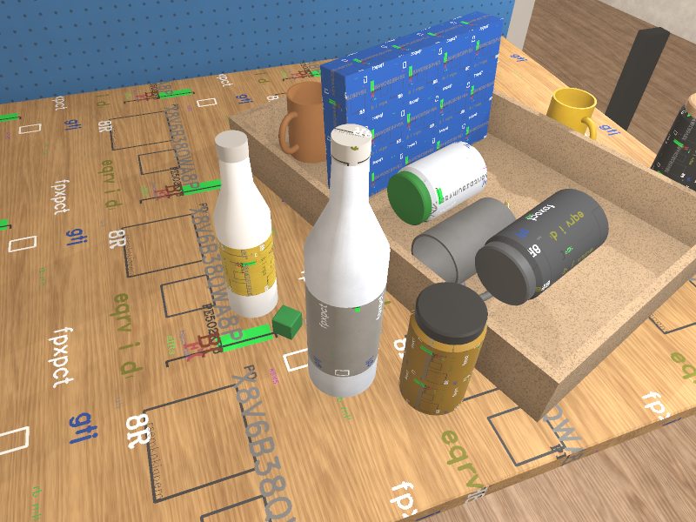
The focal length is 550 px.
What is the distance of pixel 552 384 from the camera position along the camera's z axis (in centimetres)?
52.8

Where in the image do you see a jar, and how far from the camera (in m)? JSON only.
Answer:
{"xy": [541, 246], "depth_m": 0.592}

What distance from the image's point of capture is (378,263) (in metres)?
0.462

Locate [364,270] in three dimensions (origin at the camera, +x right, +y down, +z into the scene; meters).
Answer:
(0.014, 0.008, 0.456)

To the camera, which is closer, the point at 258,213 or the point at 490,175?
the point at 258,213

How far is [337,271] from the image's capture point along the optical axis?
45.4cm

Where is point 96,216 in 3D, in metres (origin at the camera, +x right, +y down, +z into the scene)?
(-0.358, -0.064, 0.780)

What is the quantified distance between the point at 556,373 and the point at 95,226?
2.040ft

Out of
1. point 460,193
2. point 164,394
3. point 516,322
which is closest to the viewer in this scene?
point 164,394

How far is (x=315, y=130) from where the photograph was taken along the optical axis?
840 mm

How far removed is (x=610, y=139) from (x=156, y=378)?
2.737ft

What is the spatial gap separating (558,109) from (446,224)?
13.66 inches

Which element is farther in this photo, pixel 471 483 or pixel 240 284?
pixel 240 284

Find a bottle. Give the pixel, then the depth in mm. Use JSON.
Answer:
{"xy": [244, 231], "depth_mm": 562}

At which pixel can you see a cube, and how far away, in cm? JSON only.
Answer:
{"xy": [287, 322], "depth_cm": 62.5}

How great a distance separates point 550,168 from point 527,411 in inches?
18.14

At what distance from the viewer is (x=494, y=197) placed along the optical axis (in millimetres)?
834

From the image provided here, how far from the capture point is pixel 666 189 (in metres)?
0.757

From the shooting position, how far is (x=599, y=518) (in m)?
1.312

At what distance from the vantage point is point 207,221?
0.780 m

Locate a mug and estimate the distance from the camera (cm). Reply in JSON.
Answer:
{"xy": [461, 240], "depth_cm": 63.8}
